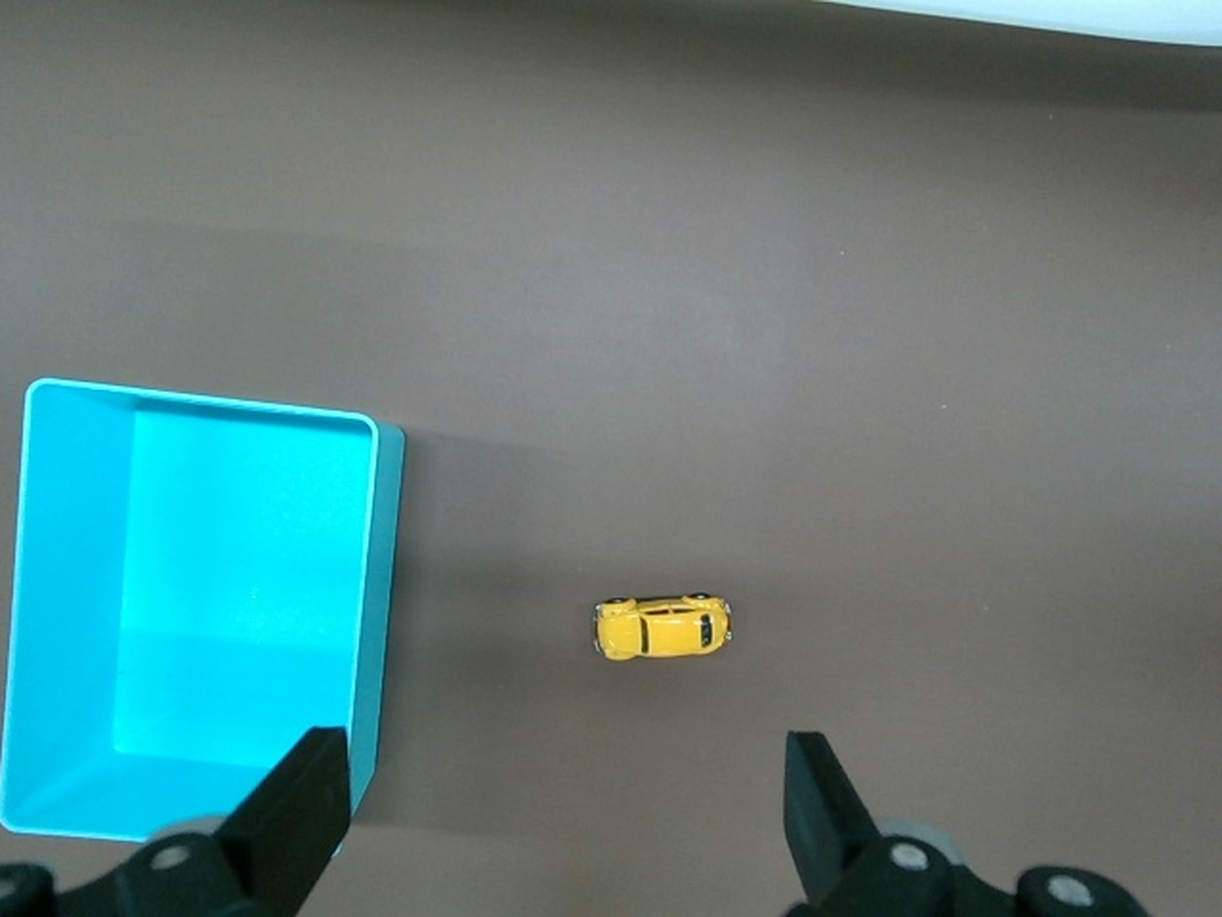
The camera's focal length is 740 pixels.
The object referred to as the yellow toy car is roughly 0.109 m long.
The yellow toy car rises 0.036 m from the table.
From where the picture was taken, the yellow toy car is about 0.585 m away.
